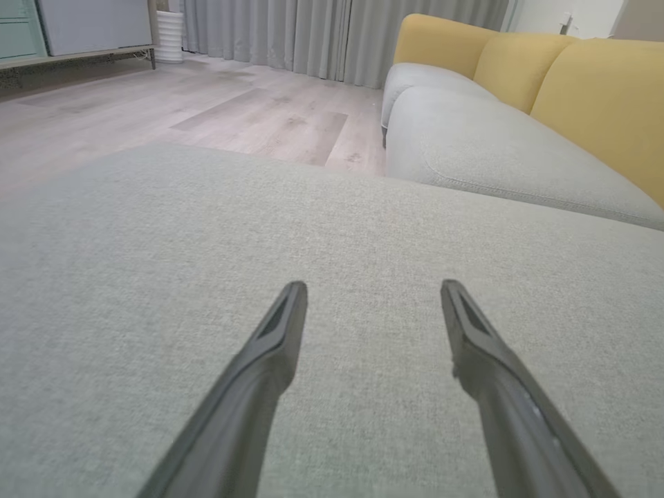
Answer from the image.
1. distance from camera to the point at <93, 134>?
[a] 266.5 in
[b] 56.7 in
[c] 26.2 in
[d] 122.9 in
b
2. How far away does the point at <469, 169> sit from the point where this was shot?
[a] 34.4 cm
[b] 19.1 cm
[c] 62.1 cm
c
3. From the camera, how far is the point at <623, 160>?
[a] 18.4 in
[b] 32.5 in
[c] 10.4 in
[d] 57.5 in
b
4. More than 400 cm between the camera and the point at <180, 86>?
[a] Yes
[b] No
b
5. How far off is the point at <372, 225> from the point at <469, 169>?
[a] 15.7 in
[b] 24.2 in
a
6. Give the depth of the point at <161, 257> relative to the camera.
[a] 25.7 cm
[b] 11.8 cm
a
